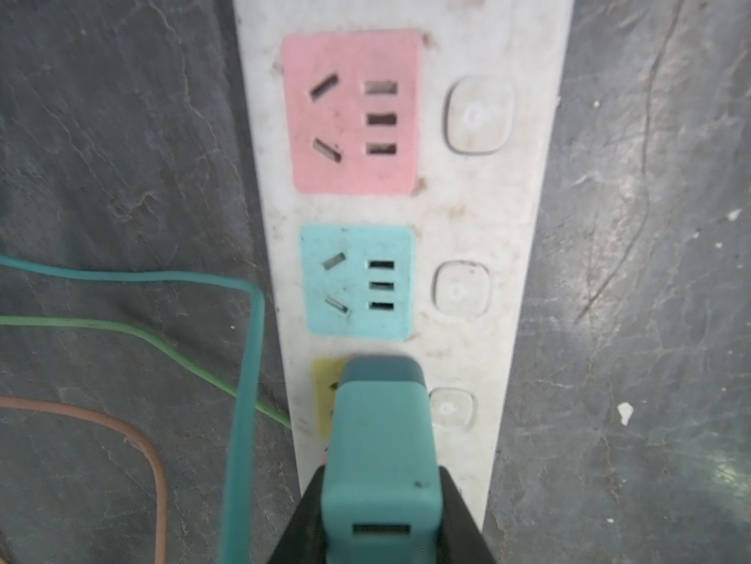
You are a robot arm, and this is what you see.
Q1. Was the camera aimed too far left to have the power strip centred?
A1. yes

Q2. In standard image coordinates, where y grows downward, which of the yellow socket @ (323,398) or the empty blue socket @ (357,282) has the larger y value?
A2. the yellow socket

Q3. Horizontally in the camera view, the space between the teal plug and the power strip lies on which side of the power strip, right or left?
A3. left

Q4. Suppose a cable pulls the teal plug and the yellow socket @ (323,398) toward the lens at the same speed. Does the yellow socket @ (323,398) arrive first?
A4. no

